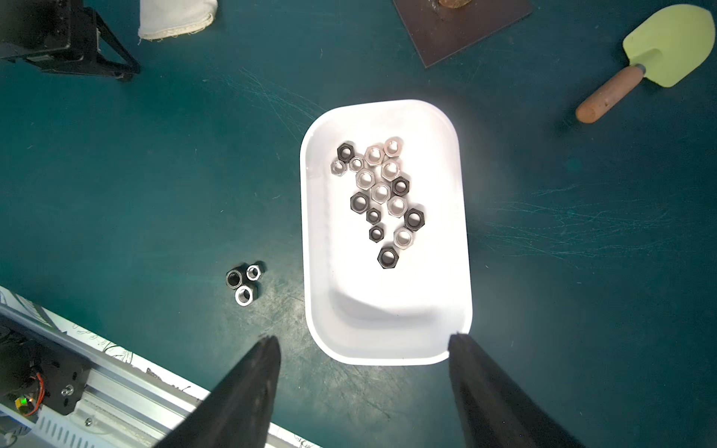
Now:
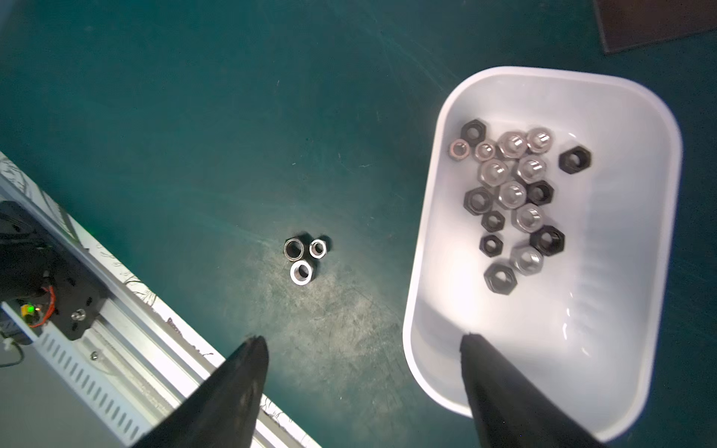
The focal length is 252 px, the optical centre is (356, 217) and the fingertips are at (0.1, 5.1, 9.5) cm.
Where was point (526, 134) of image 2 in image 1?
[382, 144]
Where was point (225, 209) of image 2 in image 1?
[174, 263]
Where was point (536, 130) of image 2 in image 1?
[389, 139]
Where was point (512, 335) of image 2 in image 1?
[403, 297]
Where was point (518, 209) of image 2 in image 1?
[388, 202]
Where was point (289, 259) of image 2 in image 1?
[232, 288]
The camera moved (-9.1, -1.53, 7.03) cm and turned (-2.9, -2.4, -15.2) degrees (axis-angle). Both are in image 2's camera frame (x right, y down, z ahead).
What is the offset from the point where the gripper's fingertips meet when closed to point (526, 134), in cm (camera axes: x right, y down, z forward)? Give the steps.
In image 1: (382, 144)
Lens distortion: small
Without the rotation = (382, 144) rotated by (2.9, 2.4, 15.2) degrees = (413, 141)
Disparity in x = 413 - 526 = -113 px
Pixels from centre = 413 - 356 = 57 px
Depth = (focal length * move right - pixels from centre * move ahead) / disparity = (252 * (-9.1) - 57 * 7.03) / (-113) = (-2293.2 - 400.71) / (-113) = -2693.91 / (-113) = 23.8 cm
Right of the camera ~ 16.1 cm
Down from the camera ~ -7.4 cm
Offset = (right, down, depth) - fingertips = (16.1, -7.4, 23.8) - (0.1, 5.1, 9.5) = (16.0, -12.5, 14.3) cm
Between the fingers? no
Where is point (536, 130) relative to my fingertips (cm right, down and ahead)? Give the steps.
In image 1: (389, 139)
Lens distortion: small
Without the rotation = (389, 139) rotated by (2.9, 2.4, 15.2) degrees = (422, 137)
Disparity in x = 422 - 536 = -114 px
Pixels from centre = 422 - 356 = 66 px
Depth = (focal length * move right - pixels from centre * move ahead) / disparity = (252 * (-9.1) - 66 * 7.03) / (-114) = (-2293.2 - 463.98) / (-114) = -2757.18 / (-114) = 24.2 cm
Right of the camera ~ 17.4 cm
Down from the camera ~ -7.8 cm
Offset = (right, down, depth) - fingertips = (17.4, -7.8, 24.2) - (0.1, 5.1, 9.5) = (17.3, -12.9, 14.7) cm
Between the fingers? no
